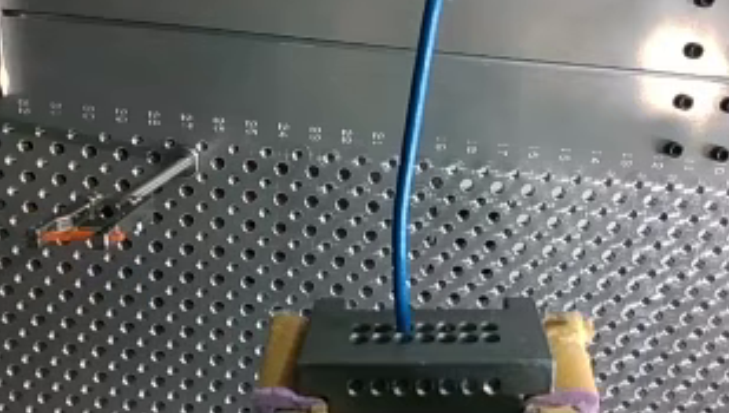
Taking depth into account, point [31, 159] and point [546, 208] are 331 mm apart.
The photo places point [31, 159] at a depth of 471 mm.
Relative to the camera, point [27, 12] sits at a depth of 449 mm.
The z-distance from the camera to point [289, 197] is 469 mm.
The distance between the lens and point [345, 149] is 459 mm.
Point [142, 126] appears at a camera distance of 462 mm.
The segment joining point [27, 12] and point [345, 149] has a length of 205 mm.
